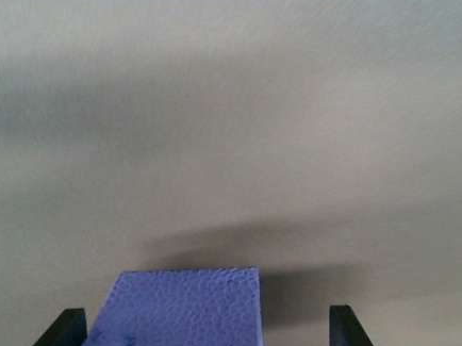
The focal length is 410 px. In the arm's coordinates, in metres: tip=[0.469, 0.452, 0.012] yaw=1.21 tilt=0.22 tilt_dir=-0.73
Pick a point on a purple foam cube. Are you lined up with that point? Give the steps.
Purple foam cube: pixel (168, 338)
Going straight down, the gripper lands at: (214, 287)
Offset right in the image: about -0.009 m
Offset up in the image: about 0.010 m (measured parallel to the ground, though from here the point appears below the landing spot)
Image right, in the arm's axes = (cos(yaw), sin(yaw)) = (cos(1.21), sin(1.21)) = (0.353, 0.936)
Image up, in the arm's axes = (-sin(yaw), cos(yaw)) = (-0.936, 0.353)
Move = offset right * image right + offset up * image up = -0.009 * (0.353, 0.936) + 0.010 * (-0.936, 0.353) = (-0.013, -0.005) m
New position = tip + move = (0.469, 0.452) + (-0.013, -0.005) = (0.456, 0.447) m
Distance to move = sqrt((-0.013)^2 + (-0.005)^2) = 0.014 m
Lined up (within 0.02 m)? 0.014 < 0.02, so yes
